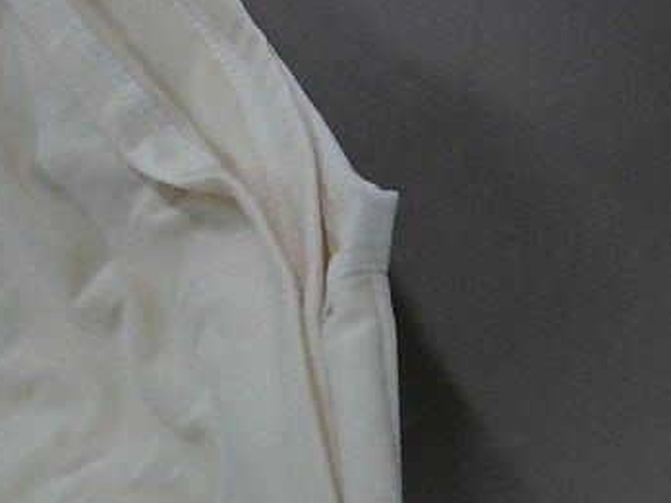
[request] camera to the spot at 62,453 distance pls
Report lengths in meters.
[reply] Looks like 0.309 meters.
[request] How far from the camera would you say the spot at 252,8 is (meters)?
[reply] Roughly 0.305 meters from the viewpoint.
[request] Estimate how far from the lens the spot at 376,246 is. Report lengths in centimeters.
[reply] Depth: 21.7 centimeters.
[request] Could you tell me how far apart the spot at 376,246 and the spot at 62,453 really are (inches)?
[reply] Roughly 6.1 inches in a straight line.
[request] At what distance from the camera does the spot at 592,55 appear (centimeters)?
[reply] Roughly 28.4 centimeters.
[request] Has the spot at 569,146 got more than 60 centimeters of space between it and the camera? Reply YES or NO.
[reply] NO
